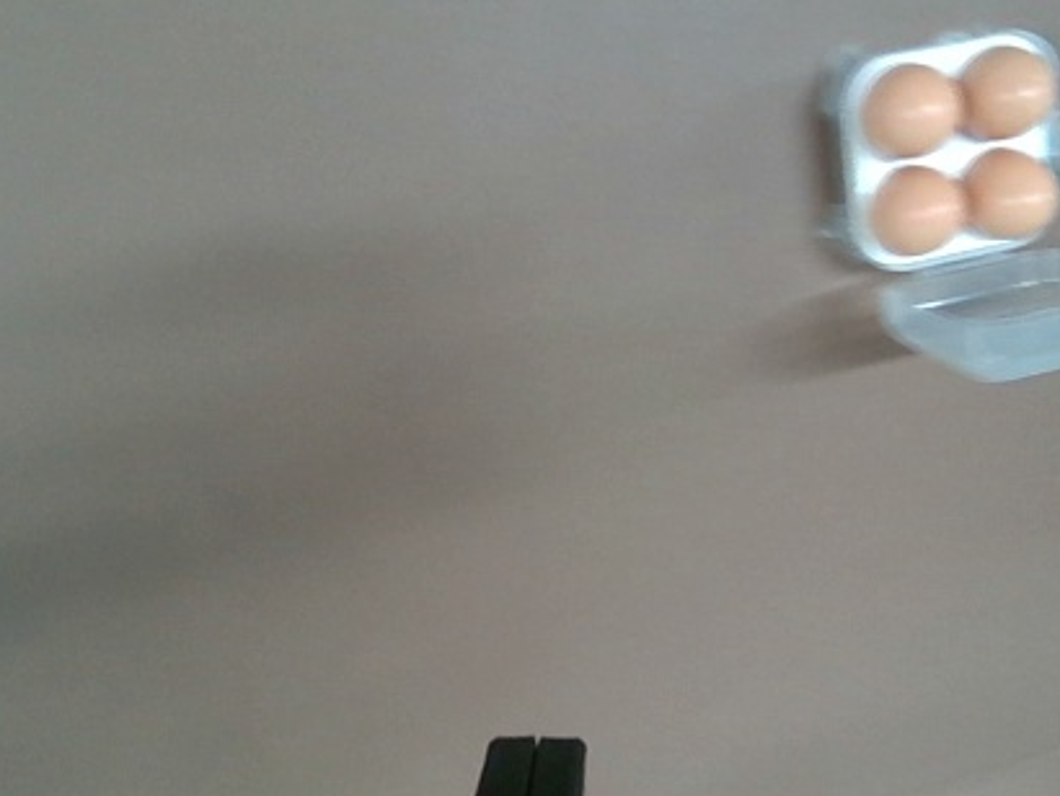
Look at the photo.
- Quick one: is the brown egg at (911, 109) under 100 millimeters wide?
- yes
